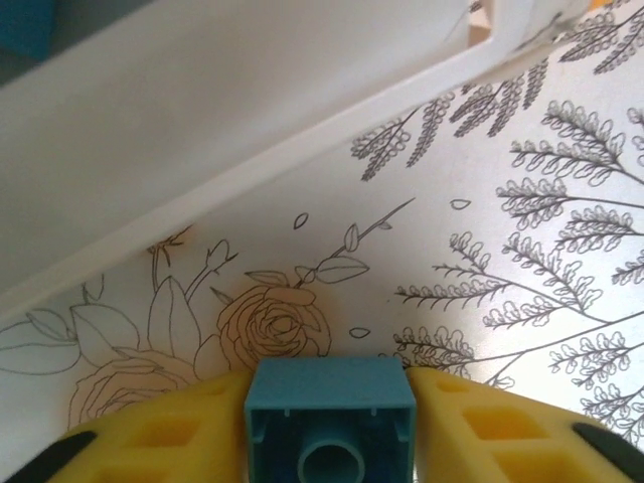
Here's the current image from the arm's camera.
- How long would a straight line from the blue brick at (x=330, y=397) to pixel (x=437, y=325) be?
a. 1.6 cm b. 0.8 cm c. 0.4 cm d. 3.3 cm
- d
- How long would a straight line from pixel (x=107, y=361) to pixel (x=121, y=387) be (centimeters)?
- 0.7 cm.
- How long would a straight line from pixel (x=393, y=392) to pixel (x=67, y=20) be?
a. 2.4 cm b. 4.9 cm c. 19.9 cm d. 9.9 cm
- d
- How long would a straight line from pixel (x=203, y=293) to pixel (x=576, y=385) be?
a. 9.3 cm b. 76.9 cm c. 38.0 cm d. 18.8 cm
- a
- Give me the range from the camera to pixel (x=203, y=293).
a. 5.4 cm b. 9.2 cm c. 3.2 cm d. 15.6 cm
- b
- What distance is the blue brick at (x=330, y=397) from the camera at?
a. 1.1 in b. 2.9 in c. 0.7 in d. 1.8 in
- b
